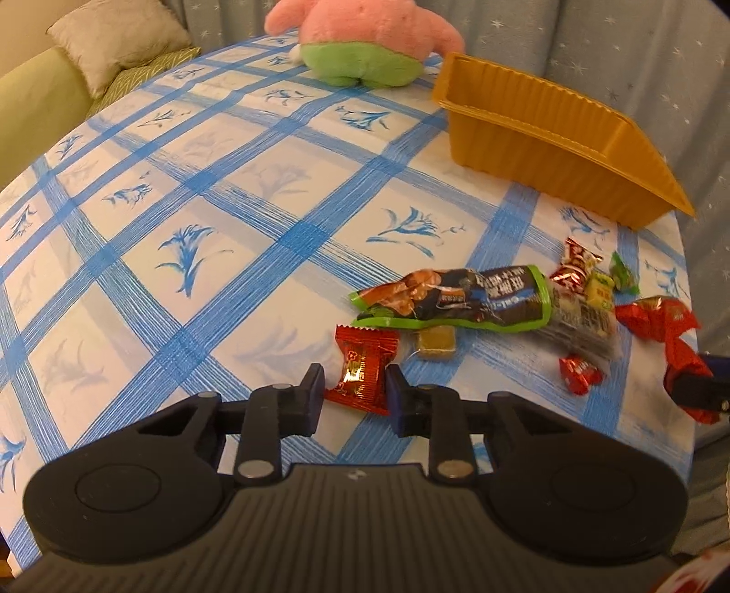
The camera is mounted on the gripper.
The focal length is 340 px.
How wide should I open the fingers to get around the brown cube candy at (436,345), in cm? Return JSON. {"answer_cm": 2.2}
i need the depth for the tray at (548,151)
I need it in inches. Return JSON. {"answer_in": 9.0}
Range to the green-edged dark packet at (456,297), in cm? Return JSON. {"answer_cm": 17.6}
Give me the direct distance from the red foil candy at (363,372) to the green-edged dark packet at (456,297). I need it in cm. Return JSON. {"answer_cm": 6.3}
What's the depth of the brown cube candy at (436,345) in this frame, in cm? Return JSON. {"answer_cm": 17.7}
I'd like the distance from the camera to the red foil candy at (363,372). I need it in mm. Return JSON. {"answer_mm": 162}
